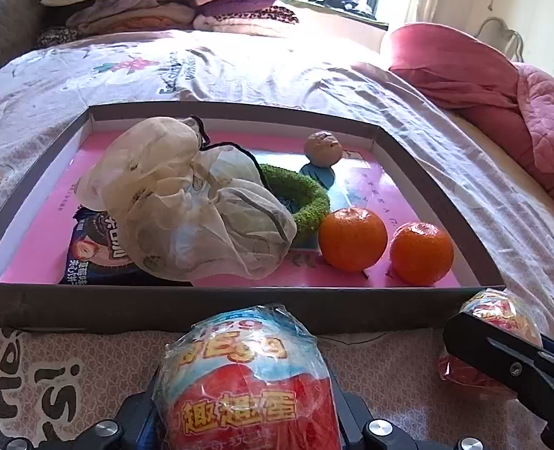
Q: Estimate depth: the spot at (478, 108). Use metres.
A: Estimated at 0.652 metres.
Q: Determine whether the walnut at (322, 149) or the snack packet at (97, 252) is closer to the camera.
A: The snack packet.
Q: Pick the nearer of the spot at (452, 438) and the spot at (236, 359).
A: The spot at (236, 359) is closest.
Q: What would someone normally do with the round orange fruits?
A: They are normally peeled and eaten as a snack.
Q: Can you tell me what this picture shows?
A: A shallow dark-rimmed box with a pink base sits on a patterned bed sheet, holding two orange fruits, a walnut, a green fuzzy ring, a sheer cream bag and a dark snack packet, with a gripper and colourful wrapped items in front.
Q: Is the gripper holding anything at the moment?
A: Yes, it appears to be holding a shiny plastic-wrapped item with red and blue colouring and yellow Chinese characters.
Q: Is the grey box at (200, 303) at a shallower depth than the spot at (421, 170)? Write 1 for yes and 0 for no.
A: 1
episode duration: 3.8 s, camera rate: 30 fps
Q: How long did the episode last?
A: The episode lasted 3.8 s.
